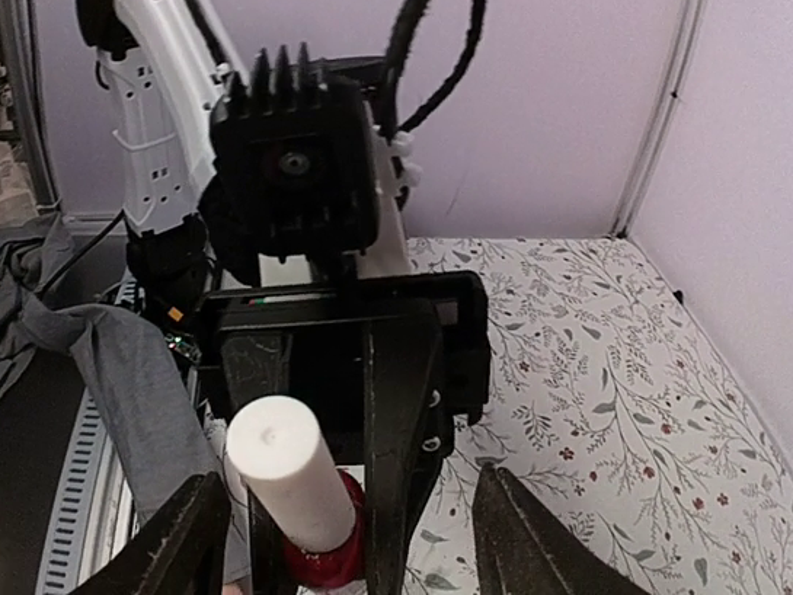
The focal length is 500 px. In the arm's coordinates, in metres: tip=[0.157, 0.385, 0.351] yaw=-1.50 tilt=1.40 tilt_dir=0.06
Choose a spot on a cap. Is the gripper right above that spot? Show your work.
Cap: at (293, 472)
Spot straight below the gripper: (347, 496)
Gap right in the picture: about -0.011 m
Gap up in the picture: about -0.010 m, ignoring height (the point only appears above the landing spot because of the viewpoint)
Picture right, in the arm's axes = (cos(yaw), sin(yaw)) = (cos(-1.50), sin(-1.50)) = (0.071, -0.997)
Picture up, in the arm's axes = (-sin(yaw), cos(yaw)) = (0.997, 0.071)
Move = gap right * picture right + gap up * picture up = -0.011 * (0.071, -0.997) + (-0.010) * (0.997, 0.071) = (-0.011, 0.010) m
New position = tip + move = (0.157, 0.385) + (-0.011, 0.010) = (0.146, 0.395) m
Length of the move = sqrt((-0.011)^2 + 0.010^2) = 0.015 m
Lined up (within 0.02 m)? 0.015 < 0.02, so yes
